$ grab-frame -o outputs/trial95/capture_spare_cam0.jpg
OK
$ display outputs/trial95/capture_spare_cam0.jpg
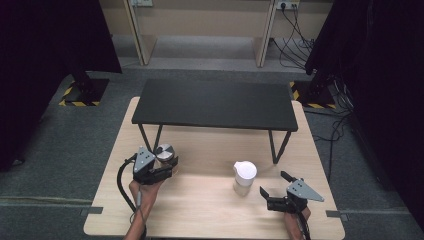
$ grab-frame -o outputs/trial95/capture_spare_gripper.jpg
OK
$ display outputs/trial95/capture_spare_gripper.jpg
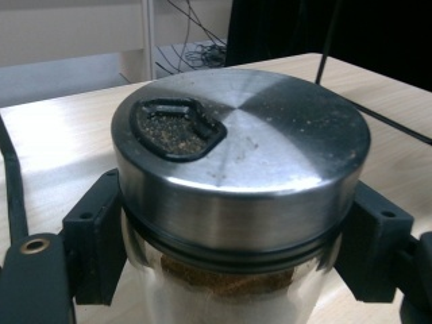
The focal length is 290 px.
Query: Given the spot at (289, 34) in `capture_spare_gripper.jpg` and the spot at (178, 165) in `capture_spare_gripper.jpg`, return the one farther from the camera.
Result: spot at (289, 34) in `capture_spare_gripper.jpg`
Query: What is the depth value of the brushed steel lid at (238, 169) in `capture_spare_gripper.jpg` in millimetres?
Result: 60
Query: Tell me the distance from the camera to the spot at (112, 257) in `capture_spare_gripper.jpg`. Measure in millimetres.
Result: 79
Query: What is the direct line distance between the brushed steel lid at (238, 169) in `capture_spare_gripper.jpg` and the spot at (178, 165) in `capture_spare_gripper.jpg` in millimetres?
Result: 12
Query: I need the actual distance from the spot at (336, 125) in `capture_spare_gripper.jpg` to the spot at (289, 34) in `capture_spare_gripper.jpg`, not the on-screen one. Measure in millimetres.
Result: 1398
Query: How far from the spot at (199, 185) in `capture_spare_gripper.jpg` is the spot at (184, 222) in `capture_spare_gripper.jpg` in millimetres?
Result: 10
